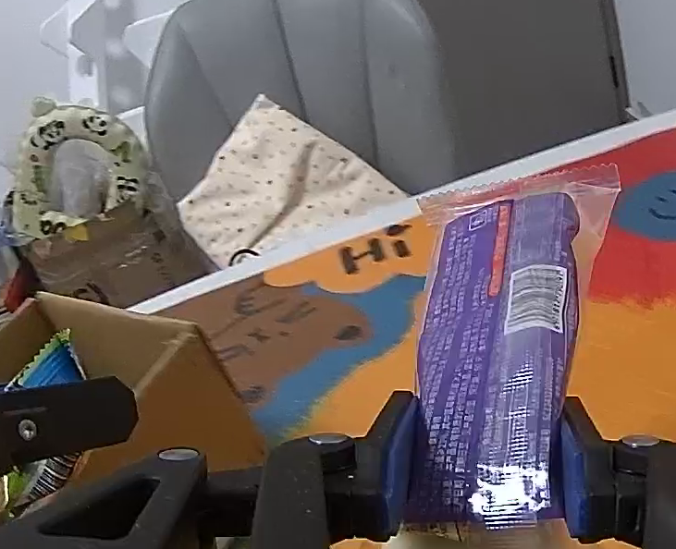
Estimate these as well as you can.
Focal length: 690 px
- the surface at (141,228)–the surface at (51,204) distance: 0.3 m
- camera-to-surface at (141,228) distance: 1.7 m
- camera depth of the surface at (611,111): 2.0 m
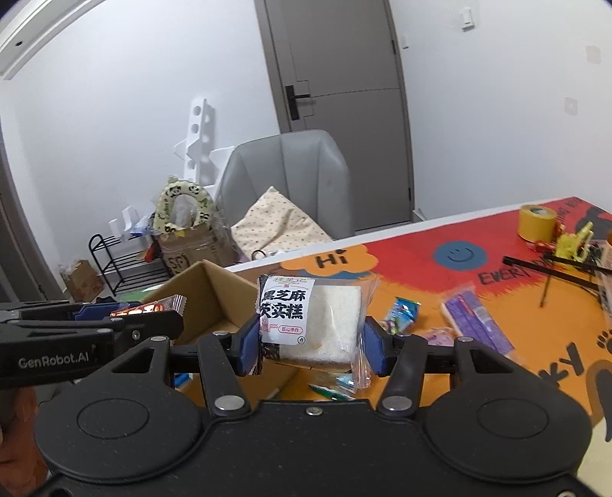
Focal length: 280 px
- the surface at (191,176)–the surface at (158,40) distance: 1.0 m
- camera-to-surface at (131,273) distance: 2.0 m
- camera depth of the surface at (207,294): 0.4 m
